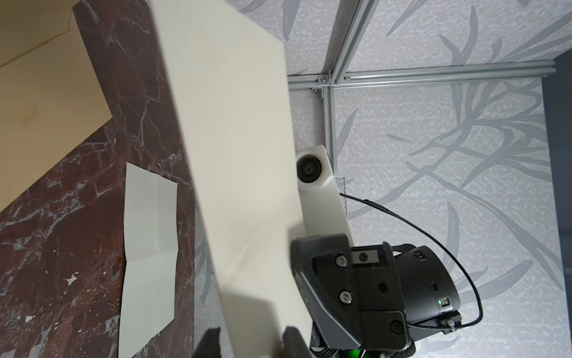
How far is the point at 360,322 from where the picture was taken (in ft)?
0.532

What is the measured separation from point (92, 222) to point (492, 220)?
91.0 centimetres

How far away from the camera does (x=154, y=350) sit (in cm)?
40.5

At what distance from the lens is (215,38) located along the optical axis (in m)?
0.063

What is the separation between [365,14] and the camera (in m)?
0.515

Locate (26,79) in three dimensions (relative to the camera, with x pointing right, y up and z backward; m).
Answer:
(-0.222, 0.080, -0.198)

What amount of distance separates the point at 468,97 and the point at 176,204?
0.827 metres

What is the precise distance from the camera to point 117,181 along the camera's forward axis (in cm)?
32.2

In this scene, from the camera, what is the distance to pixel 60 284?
0.221 m

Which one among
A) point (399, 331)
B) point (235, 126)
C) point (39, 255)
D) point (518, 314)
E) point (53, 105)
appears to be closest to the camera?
point (235, 126)

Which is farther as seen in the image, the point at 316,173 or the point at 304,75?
the point at 304,75

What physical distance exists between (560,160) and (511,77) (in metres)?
0.245

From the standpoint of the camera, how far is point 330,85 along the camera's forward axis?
76.6 centimetres

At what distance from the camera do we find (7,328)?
6.70 inches

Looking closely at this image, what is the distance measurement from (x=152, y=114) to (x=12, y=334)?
13.28 inches

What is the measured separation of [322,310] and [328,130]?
25.72 inches

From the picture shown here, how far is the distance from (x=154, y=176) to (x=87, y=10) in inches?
9.07

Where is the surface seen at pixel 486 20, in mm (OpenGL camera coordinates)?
(413, 309, -626)

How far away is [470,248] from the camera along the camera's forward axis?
0.753 meters

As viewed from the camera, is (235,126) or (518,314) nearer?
(235,126)

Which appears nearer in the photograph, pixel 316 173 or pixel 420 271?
pixel 316 173

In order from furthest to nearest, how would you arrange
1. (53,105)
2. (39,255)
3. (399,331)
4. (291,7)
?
(291,7), (53,105), (39,255), (399,331)

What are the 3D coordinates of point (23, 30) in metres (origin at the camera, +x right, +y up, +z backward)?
(-0.222, 0.118, -0.198)
